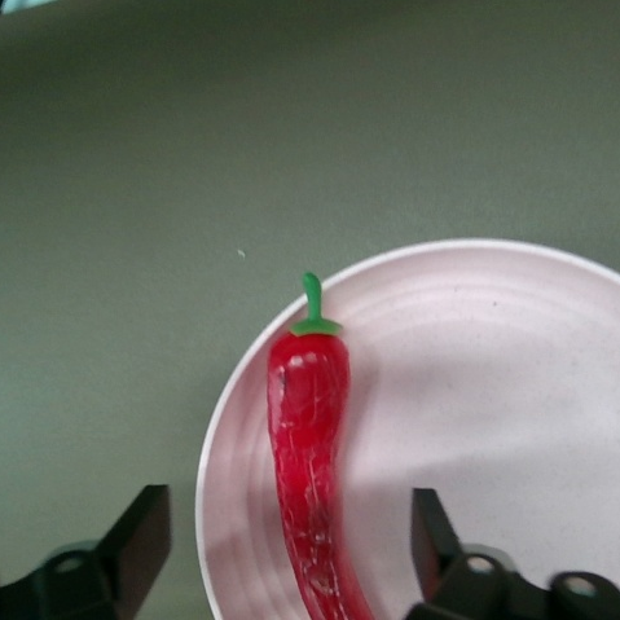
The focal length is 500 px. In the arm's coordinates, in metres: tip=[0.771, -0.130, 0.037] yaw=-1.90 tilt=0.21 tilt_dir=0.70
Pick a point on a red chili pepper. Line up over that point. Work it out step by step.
Red chili pepper: pixel (312, 465)
Spot straight below the gripper: (299, 492)
Gap right in the image: about 0.005 m
Gap up in the image: about 0.009 m
Image right, in the arm's axes = (cos(yaw), sin(yaw)) = (cos(-1.90), sin(-1.90)) = (-0.323, -0.946)
Image up, in the arm's axes = (-sin(yaw), cos(yaw)) = (0.946, -0.323)
Move = gap right * image right + gap up * image up = 0.005 * (-0.323, -0.946) + 0.009 * (0.946, -0.323) = (0.007, -0.008) m
New position = tip + move = (0.771, -0.130) + (0.007, -0.008) = (0.778, -0.138) m
Distance to move = sqrt(0.007^2 + (-0.008)^2) = 0.011 m
Lined up to begin with (within 0.02 m)? 0.011 < 0.02, so yes
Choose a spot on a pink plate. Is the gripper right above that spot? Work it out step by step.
Pink plate: pixel (526, 426)
Spot straight below the gripper: (299, 492)
Gap right in the image: about 0.082 m
Gap up in the image: about 0.020 m
Image right, in the arm's axes = (cos(yaw), sin(yaw)) = (cos(-1.90), sin(-1.90)) = (-0.323, -0.946)
Image up, in the arm's axes = (-sin(yaw), cos(yaw)) = (0.946, -0.323)
Move = gap right * image right + gap up * image up = 0.082 * (-0.323, -0.946) + 0.020 * (0.946, -0.323) = (-0.008, -0.084) m
New position = tip + move = (0.771, -0.130) + (-0.008, -0.084) = (0.763, -0.214) m
Distance to move = sqrt((-0.008)^2 + (-0.084)^2) = 0.084 m
Lined up (within 0.02 m)? 0.084 >= 0.02, so no
